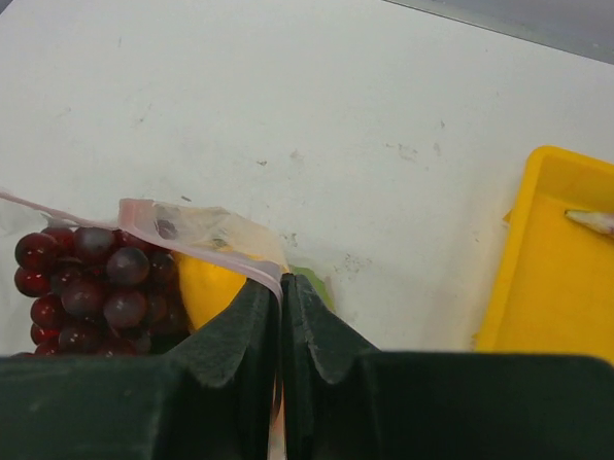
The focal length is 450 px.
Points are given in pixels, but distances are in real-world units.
* **point (x=127, y=137) to point (x=276, y=157) straight line:** 0.180 metres
* **farther of point (x=448, y=326) and point (x=127, y=137):** point (x=127, y=137)
* **point (x=50, y=176) depth (from camera):** 0.498 metres
* **true distance point (x=50, y=176) to point (x=182, y=102):** 0.175 metres
* **true distance point (x=440, y=320) to point (x=141, y=157):** 0.365 metres
* **point (x=440, y=320) or point (x=276, y=157) farther away:** point (x=276, y=157)
